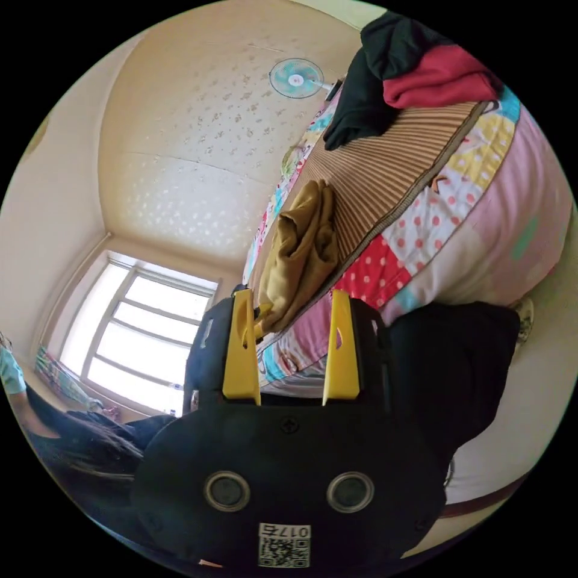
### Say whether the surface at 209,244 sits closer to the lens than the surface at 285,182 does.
no

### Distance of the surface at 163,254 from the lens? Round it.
2.1m

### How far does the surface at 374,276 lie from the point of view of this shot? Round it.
0.2m

